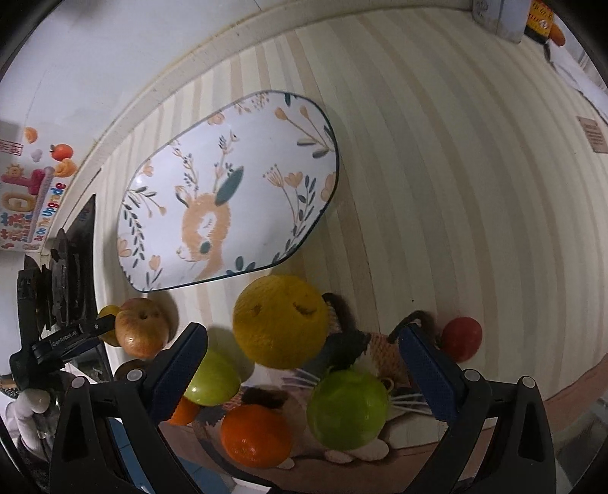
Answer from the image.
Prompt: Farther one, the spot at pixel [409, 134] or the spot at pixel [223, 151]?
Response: I think the spot at pixel [223, 151].

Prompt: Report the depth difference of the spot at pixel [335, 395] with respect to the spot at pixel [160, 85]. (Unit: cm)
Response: Something like -10.5 centimeters.

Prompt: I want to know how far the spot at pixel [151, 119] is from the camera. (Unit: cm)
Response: 27.2 centimeters.

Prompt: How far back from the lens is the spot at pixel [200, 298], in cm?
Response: Roughly 21.1 centimeters.

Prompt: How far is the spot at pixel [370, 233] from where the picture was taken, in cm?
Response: The camera is 16.3 centimeters from the spot at pixel [370, 233].

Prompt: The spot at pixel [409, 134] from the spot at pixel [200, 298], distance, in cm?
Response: It's about 23.6 centimeters.

